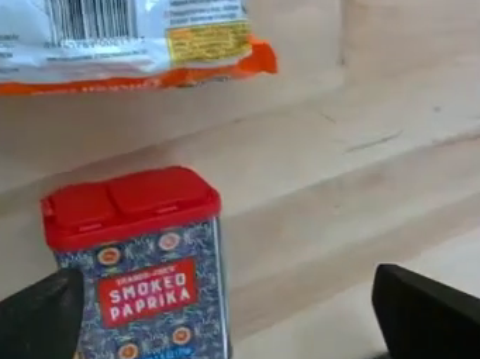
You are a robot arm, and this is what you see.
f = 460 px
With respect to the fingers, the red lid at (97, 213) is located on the left.
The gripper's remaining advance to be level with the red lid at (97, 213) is six centimetres.
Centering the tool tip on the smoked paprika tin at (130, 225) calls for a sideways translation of three centimetres left.
